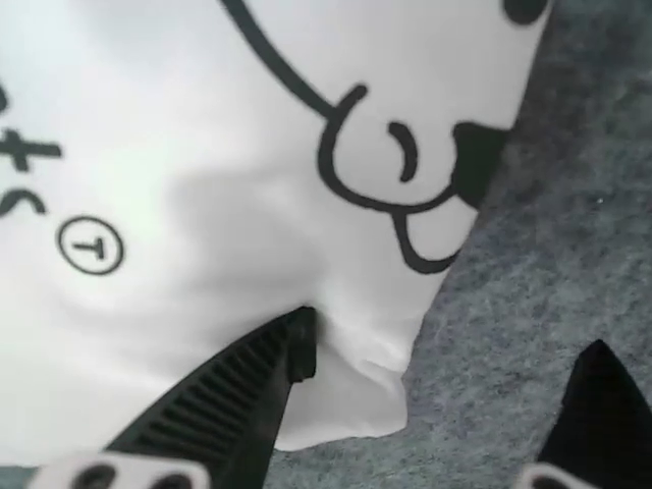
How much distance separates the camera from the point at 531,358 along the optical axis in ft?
0.481

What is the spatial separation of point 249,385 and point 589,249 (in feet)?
0.302

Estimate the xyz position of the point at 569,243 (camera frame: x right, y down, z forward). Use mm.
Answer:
(60, 0, 119)

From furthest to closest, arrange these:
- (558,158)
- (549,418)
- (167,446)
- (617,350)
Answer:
(549,418) > (617,350) > (558,158) > (167,446)

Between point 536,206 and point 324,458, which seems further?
point 324,458

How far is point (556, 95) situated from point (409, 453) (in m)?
0.139

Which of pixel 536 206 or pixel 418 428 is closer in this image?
pixel 536 206

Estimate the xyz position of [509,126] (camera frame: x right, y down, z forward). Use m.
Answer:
(0.036, -0.024, 0.095)

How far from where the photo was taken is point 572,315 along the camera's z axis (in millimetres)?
136

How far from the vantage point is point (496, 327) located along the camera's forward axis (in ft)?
0.445

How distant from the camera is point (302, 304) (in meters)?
0.121

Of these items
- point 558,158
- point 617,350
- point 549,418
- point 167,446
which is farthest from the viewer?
point 549,418

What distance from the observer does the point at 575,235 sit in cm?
11.7

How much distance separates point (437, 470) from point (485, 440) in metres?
0.025

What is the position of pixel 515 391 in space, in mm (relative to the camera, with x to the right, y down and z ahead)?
(61, 50, 157)

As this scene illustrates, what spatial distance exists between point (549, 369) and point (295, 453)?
0.305 ft

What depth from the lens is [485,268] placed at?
12.0 cm

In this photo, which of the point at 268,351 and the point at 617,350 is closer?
the point at 268,351

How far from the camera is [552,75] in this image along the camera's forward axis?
0.091 m

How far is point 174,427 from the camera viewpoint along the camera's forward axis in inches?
3.34

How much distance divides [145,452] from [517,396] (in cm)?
12.6

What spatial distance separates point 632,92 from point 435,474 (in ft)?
0.517

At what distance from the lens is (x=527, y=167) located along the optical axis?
0.103 m
